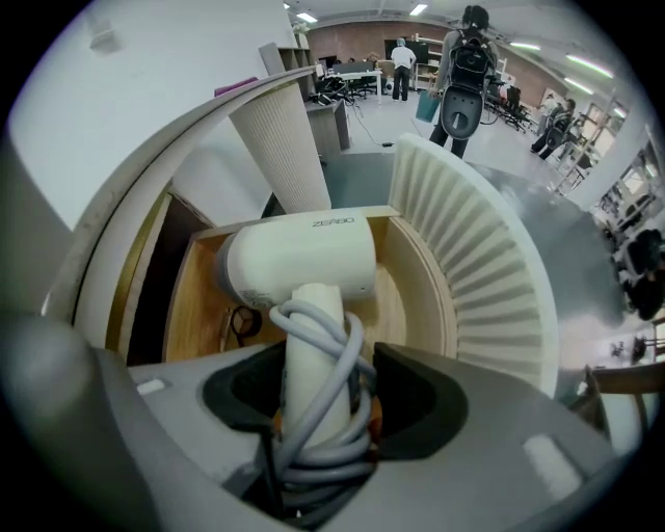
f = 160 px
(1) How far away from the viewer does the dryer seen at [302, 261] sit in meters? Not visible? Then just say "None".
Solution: Approx. 0.093 m
